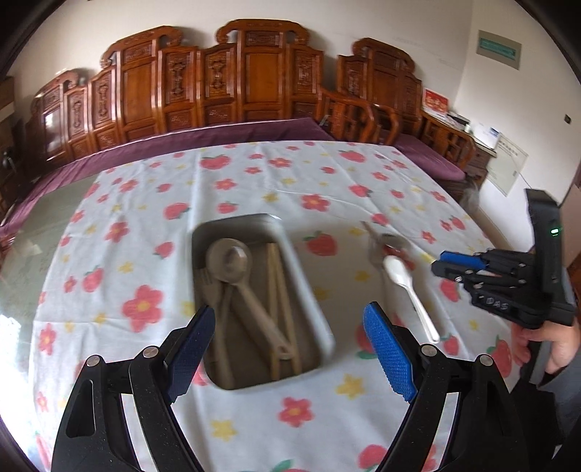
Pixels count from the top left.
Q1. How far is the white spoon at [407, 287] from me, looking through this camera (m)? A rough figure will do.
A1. 0.29 m

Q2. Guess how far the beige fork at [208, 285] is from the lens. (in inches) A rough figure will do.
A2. 10 in

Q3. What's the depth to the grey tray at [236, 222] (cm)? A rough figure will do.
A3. 29 cm

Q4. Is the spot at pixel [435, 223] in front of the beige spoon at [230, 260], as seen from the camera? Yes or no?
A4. no

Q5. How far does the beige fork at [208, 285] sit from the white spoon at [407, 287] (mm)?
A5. 272 mm

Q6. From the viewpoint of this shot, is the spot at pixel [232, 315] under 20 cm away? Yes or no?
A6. no

